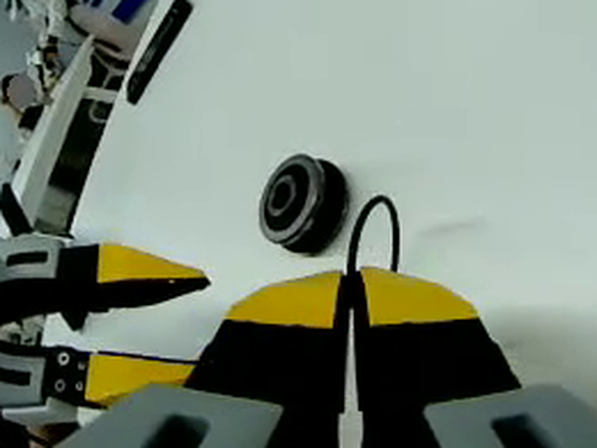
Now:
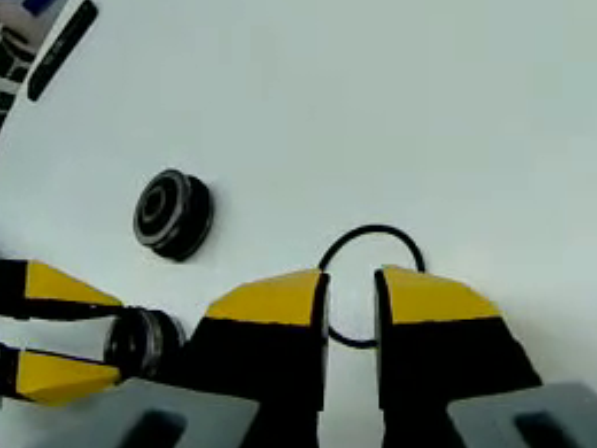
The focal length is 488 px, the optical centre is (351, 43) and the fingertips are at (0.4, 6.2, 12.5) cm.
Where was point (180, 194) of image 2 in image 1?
[312, 181]
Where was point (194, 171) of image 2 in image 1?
[323, 155]
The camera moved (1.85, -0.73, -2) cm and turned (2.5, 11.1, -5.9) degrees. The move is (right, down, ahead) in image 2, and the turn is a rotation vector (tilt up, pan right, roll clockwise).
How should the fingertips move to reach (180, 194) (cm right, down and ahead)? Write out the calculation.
Match in image 1: (312, 181)
Lens distortion: too large to triangulate
Depth by eye ≈ 20.5 cm
Right of the camera ≈ -7.8 cm
Down from the camera ≈ 6.9 cm
Offset = (right, down, depth) − fingertips = (-7.8, 6.9, 20.5) − (0.4, 6.2, 12.5) = (-8.2, 0.7, 8.0) cm
Would the fingertips close on that exact spot? no
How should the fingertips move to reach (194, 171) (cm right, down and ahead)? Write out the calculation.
Match in image 1: (323, 155)
Lens distortion: too large to triangulate
Depth by eye ≈ 24.1 cm
Right of the camera ≈ -8.3 cm
Down from the camera ≈ 6.7 cm
Offset = (right, down, depth) − fingertips = (-8.3, 6.7, 24.1) − (0.4, 6.2, 12.5) = (-8.7, 0.5, 11.6) cm
Would the fingertips close on that exact spot? no
